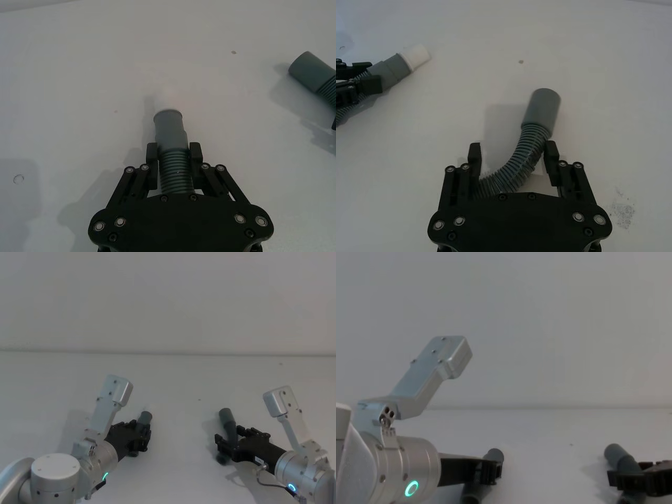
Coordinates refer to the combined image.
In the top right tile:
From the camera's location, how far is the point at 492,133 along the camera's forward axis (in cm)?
18.3

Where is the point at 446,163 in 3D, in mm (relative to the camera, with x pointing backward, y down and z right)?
(-174, 31, -49)

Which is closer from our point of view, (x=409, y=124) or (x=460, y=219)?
(x=460, y=219)

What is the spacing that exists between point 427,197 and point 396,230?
1.22 inches

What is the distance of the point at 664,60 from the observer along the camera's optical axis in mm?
202

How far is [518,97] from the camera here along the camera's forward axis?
0.650ft

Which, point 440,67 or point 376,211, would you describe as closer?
point 376,211

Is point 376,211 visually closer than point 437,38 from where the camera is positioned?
Yes

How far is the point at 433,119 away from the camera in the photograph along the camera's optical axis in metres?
0.20

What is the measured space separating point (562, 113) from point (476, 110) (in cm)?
7.9

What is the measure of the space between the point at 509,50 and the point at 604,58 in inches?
3.93

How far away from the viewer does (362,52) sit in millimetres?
253

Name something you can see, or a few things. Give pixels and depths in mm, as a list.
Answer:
- open cuff [544,106]: 176 mm

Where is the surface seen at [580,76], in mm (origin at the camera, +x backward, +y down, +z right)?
(-203, -49, 75)

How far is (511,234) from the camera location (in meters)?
0.09

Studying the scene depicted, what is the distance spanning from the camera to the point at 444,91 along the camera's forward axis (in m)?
0.21

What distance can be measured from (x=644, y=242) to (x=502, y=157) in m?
0.11

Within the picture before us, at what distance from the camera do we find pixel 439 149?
181 mm
